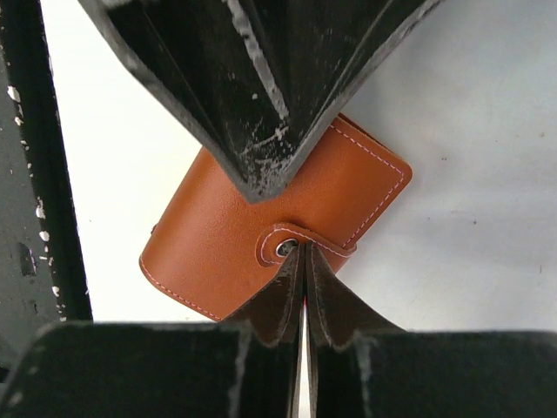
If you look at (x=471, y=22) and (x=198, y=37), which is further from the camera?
(x=471, y=22)

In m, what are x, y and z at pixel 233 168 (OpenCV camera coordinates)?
(-0.013, -0.012, 0.110)

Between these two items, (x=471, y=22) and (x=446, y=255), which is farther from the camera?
(x=446, y=255)

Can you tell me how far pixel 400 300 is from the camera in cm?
19.0

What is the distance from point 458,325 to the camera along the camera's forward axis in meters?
0.194

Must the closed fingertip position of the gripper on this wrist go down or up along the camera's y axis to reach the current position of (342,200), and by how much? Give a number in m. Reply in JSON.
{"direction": "up", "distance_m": 0.020}

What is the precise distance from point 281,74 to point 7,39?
0.407 feet

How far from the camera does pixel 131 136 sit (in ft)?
0.539

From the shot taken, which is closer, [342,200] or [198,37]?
[198,37]

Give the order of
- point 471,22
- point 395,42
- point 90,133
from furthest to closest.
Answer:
point 90,133, point 471,22, point 395,42

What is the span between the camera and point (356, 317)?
78mm

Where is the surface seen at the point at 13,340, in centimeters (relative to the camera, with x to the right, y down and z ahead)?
(-14.8, 7.4, 22.1)

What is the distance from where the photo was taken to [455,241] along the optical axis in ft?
0.565

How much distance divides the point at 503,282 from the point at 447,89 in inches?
4.07

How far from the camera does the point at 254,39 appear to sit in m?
0.079

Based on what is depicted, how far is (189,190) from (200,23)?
76 mm

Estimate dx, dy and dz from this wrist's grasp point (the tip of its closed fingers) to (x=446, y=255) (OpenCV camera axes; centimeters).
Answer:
(7.1, 0.6, 2.7)

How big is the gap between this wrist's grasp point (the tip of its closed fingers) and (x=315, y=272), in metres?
0.039

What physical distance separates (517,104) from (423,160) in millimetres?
42

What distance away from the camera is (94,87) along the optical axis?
156 mm

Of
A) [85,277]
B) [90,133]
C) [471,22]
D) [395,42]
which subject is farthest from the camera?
[85,277]

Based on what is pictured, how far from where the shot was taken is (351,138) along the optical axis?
130 mm

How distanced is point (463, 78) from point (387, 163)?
0.157 ft

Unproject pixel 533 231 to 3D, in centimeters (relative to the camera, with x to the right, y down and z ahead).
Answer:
(12.0, 1.0, 16.6)

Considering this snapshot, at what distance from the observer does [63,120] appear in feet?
0.537

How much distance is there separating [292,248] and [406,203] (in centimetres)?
6.0

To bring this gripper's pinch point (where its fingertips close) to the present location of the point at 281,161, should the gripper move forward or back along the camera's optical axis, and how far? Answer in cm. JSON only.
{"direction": "back", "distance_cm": 3.7}
